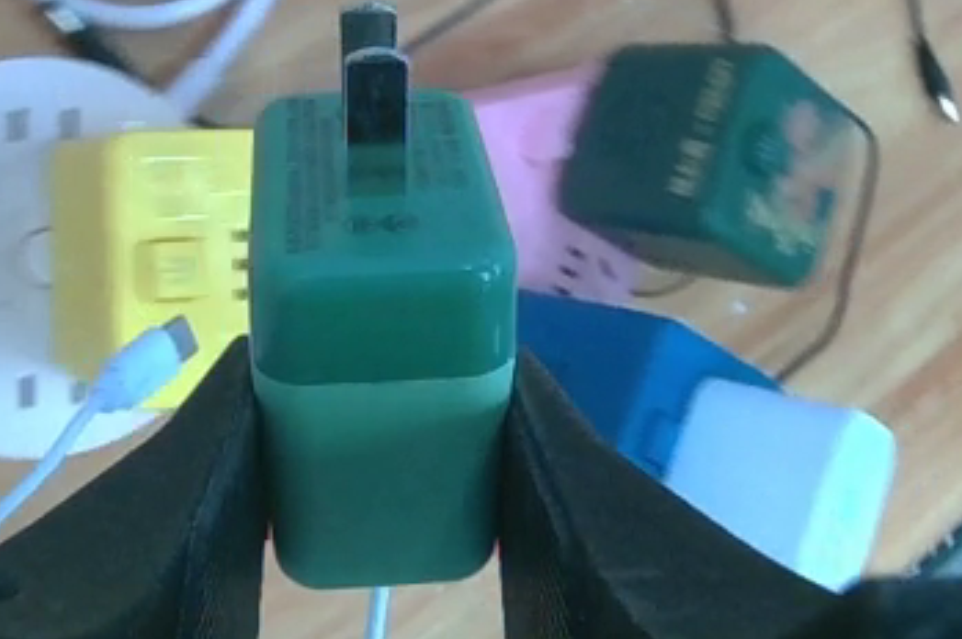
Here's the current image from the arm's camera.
Prompt: Would you mind estimating how wide the green plug located at (x=379, y=257) is?
Response: about 2.6 cm

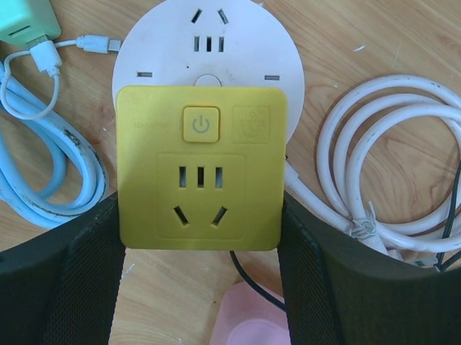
Prompt: Would you mind estimating how wide the yellow plastic cube socket located at (x=201, y=189) is?
Response: about 5.9 cm

